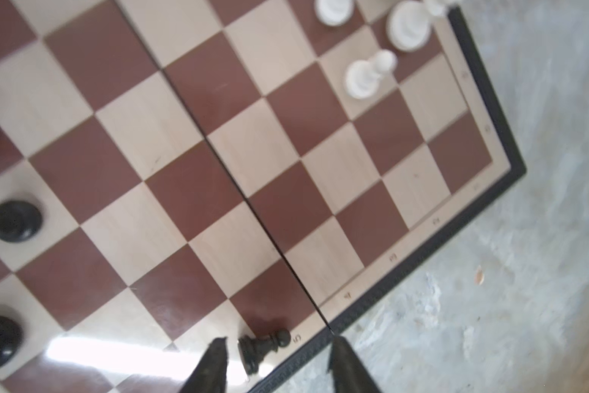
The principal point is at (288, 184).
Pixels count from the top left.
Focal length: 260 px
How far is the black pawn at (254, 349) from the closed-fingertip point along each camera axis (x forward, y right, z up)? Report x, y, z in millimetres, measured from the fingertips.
[24, -10, -11]

